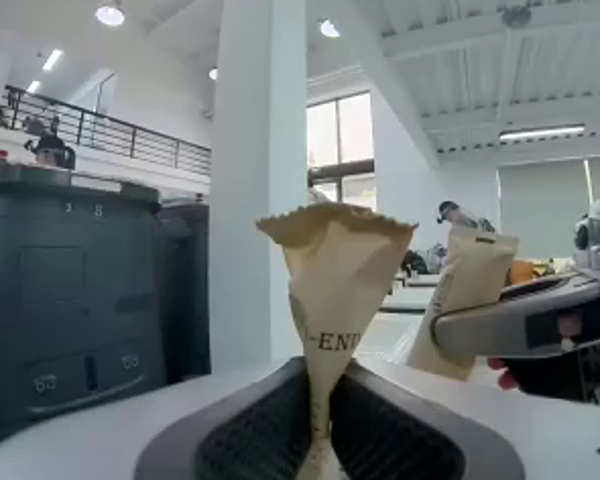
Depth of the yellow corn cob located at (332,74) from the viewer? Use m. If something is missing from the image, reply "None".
None

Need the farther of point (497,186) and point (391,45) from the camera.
point (497,186)

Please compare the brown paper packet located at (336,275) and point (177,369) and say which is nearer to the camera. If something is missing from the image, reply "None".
brown paper packet located at (336,275)

